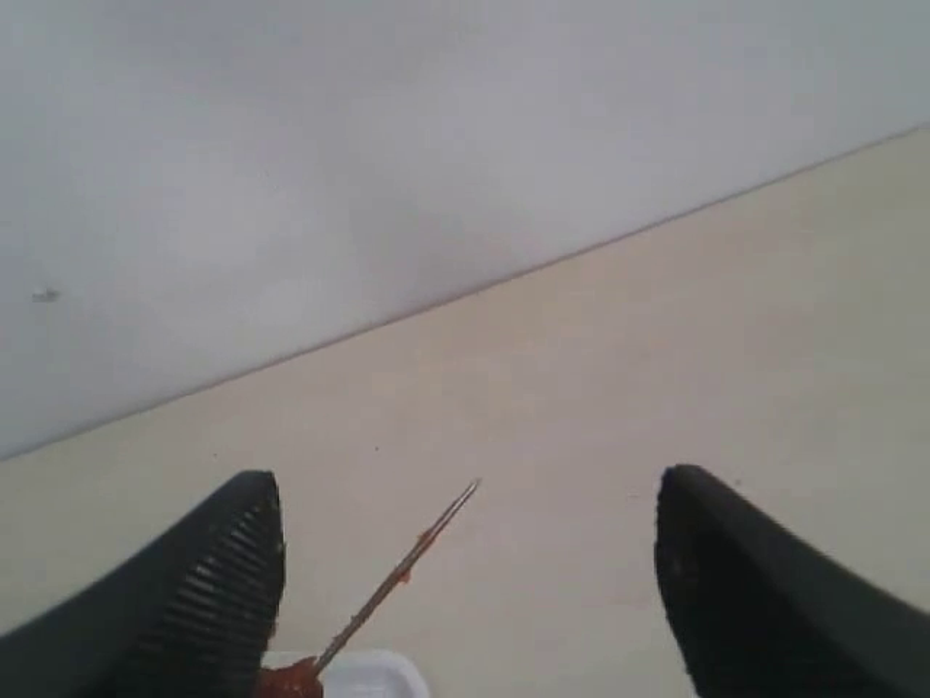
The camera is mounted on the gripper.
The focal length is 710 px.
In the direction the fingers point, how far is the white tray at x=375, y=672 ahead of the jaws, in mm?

158mm

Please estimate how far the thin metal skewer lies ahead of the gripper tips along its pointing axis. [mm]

209mm

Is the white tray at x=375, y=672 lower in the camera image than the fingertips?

yes

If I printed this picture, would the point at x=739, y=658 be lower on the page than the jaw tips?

yes

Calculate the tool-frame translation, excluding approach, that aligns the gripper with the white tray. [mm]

left by 40mm, down by 197mm

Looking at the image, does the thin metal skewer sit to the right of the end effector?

no

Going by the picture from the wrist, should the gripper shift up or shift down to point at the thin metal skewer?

down

